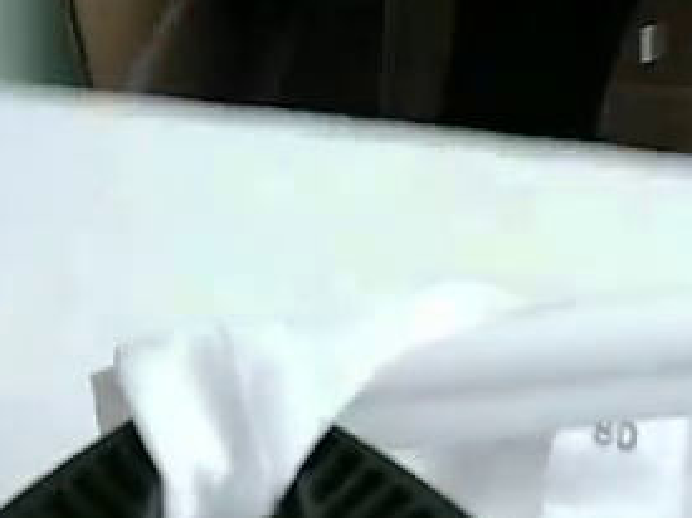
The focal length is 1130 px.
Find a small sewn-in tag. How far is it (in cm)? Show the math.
Pixel: (615, 484)
Edge pixels: (544, 486), (682, 499)
Span in pixels = √((682 − 544)² + (499 − 486)²) = 139 px
Physical span ≈ 4.2 cm
Depth = focal length × physical span / span in pixels = 1130 × 4.2 / 139 = 34.1 cm
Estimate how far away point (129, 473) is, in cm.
11.7
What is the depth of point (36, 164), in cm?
52.4
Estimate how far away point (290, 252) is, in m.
0.467
